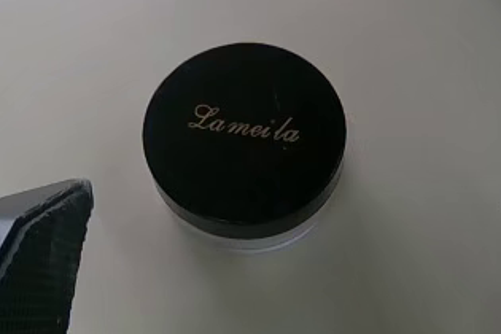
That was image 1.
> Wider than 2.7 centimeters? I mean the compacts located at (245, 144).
Yes.
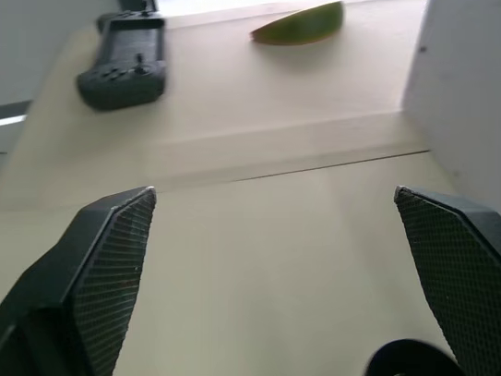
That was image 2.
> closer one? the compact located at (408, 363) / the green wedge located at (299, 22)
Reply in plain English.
Of the compact located at (408, 363) and the green wedge located at (299, 22), the shallower in depth is the compact.
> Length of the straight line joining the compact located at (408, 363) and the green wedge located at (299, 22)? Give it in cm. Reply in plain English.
In the real scene, the compact located at (408, 363) and the green wedge located at (299, 22) are separated by 40.3 centimeters, point to point.
